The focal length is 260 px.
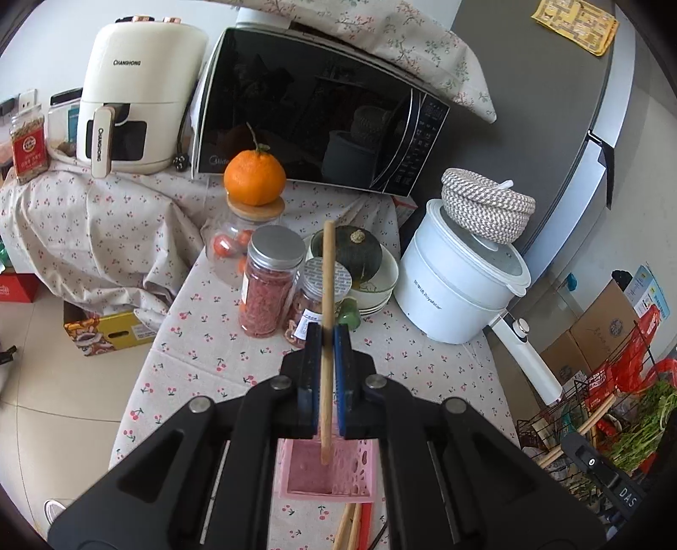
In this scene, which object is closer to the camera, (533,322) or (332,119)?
(332,119)

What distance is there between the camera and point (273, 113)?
345 mm

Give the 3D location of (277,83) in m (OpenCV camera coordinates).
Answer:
(-0.073, -0.268, 0.310)

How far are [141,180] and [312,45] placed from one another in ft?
1.17

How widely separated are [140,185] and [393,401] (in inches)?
18.62

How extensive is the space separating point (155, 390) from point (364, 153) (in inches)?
19.58

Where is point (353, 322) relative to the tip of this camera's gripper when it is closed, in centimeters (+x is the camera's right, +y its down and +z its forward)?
(3.4, 3.6, 19.4)

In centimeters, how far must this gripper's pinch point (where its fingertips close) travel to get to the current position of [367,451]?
13.5

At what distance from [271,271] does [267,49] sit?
31.0 centimetres

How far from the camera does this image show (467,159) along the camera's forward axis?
577 millimetres

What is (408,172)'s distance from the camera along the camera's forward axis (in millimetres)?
511

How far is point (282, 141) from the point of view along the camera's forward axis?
0.39m

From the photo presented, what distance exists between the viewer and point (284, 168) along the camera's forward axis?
0.42m

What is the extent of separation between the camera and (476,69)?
339mm

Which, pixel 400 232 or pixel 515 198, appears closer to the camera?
pixel 515 198

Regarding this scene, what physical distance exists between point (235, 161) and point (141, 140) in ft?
0.73

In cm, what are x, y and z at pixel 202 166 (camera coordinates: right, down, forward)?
(-19.6, -15.7, 35.5)

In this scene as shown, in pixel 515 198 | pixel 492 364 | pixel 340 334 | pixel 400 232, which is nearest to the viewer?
pixel 340 334

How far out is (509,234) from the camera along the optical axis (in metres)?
0.33

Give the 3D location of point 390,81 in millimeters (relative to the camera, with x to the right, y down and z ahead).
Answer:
(109, -316, 356)

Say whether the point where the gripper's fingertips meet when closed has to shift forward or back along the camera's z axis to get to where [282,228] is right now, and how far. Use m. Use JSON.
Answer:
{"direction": "forward", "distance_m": 0.145}

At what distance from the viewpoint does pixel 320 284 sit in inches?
10.84

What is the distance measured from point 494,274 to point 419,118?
0.32 meters

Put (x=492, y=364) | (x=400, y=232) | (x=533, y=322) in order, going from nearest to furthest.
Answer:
(x=492, y=364) < (x=400, y=232) < (x=533, y=322)

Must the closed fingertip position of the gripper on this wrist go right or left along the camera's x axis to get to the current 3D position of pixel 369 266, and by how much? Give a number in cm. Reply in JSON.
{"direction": "right", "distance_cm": 6.2}

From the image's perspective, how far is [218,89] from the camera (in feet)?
0.93

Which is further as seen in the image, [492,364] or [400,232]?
[400,232]
